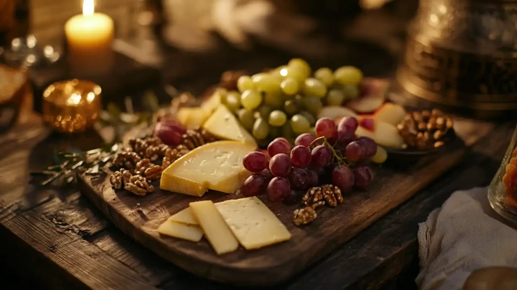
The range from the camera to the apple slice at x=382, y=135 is 85.9 centimeters.
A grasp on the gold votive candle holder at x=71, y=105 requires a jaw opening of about 6.8 centimeters.
